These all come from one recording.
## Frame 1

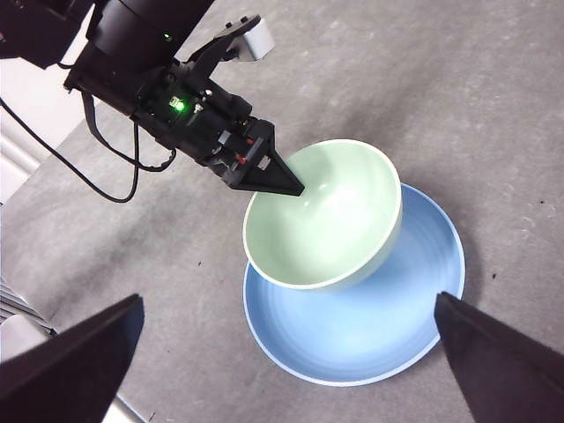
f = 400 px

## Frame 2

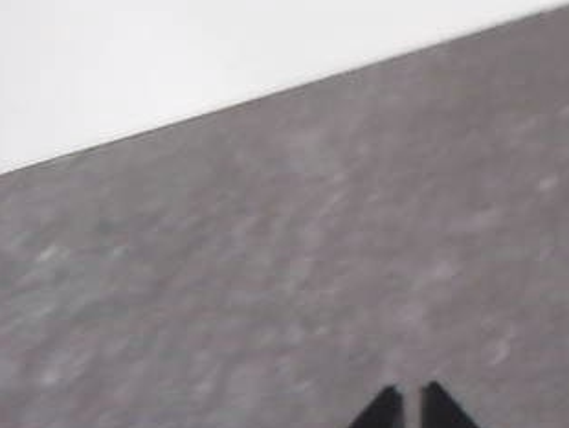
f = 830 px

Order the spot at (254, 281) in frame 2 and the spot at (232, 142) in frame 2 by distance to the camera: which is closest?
spot at (254, 281) in frame 2
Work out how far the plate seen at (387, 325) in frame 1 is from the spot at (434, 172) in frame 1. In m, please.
0.165
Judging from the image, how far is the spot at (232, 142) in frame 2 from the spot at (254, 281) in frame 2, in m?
0.239
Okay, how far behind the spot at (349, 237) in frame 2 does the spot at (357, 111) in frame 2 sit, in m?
0.163
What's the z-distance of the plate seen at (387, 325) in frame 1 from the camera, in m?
0.330
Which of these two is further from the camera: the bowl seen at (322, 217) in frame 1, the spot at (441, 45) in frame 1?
spot at (441, 45) in frame 1
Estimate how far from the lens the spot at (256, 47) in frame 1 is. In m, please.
0.314
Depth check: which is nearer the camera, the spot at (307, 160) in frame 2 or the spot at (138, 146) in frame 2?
spot at (307, 160) in frame 2
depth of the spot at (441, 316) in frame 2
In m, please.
0.418
